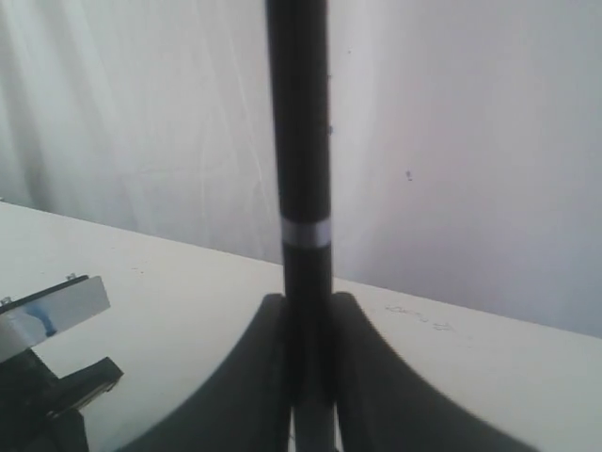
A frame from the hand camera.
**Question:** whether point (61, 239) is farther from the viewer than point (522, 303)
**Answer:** Yes.

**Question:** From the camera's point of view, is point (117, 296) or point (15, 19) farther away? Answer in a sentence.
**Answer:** Seen from the camera, of point (15, 19) and point (117, 296) the further one is point (15, 19).

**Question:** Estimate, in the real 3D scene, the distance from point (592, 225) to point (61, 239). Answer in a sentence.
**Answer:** Measured in 3D, the distance from point (592, 225) to point (61, 239) is 75.8 cm.

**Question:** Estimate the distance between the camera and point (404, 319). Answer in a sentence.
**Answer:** The distance from the camera to point (404, 319) comes out to 43.7 cm.

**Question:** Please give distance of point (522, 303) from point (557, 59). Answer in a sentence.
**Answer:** The actual distance between point (522, 303) and point (557, 59) is close to 25.1 cm.

